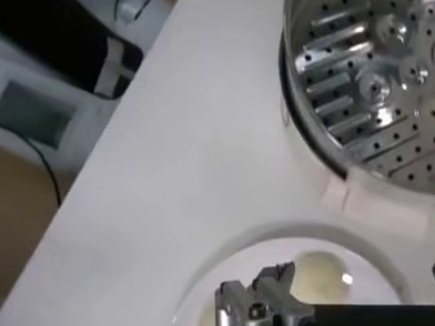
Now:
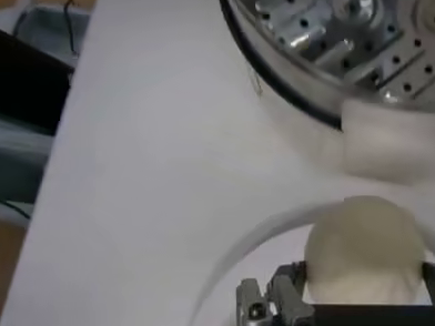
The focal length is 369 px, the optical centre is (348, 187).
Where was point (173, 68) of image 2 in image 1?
[220, 82]
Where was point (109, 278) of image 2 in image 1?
[127, 240]
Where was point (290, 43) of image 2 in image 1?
[321, 106]
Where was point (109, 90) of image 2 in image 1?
[164, 87]
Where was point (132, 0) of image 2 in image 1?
[200, 18]
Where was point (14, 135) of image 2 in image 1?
[45, 82]
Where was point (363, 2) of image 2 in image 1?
[383, 89]
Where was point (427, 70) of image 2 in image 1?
[417, 149]
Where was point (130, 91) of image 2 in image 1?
[181, 92]
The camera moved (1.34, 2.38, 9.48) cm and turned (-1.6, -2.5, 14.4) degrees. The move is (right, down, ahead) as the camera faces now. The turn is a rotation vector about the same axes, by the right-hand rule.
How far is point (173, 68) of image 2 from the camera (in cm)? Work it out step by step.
Match in image 1: (220, 82)
Lens distortion: small
Corrected for the turn = (220, 82) rotated by (1.6, 2.5, -14.4) degrees = (214, 106)
Parallax in x = 214 - 173 = 41 px
Pixels from centre = 214 - 348 = -134 px
Depth = (focal length · move right - pixels from centre · move ahead) / parallax = (369 · 1.34 - (-134) · 9.48) / 41 = (494.46 - (-1270.32)) / 41 = 1764.78 / 41 = 43.0 cm
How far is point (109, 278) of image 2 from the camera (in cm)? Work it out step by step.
Match in image 1: (127, 240)
Lens distortion: small
Corrected for the turn = (127, 240) rotated by (1.6, 2.5, -14.4) degrees = (167, 278)
Parallax in x = 167 - 109 = 58 px
Pixels from centre = 167 - 348 = -181 px
Depth = (focal length · move right - pixels from centre · move ahead) / parallax = (369 · 1.34 - (-181) · 9.48) / 58 = (494.46 - (-1715.88)) / 58 = 2210.34 / 58 = 38.1 cm
